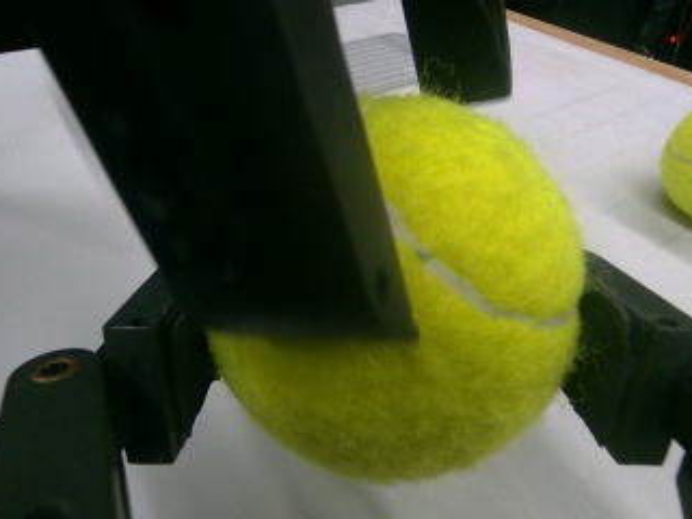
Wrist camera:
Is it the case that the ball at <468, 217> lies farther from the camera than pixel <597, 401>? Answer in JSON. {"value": false}
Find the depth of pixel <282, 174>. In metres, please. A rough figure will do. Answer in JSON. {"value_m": 0.04}
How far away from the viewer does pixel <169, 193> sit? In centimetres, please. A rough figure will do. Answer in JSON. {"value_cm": 4}
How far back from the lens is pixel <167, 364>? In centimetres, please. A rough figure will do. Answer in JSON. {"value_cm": 7}
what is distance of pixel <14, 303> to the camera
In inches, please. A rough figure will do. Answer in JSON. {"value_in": 7}
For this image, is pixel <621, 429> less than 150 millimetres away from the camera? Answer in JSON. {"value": true}
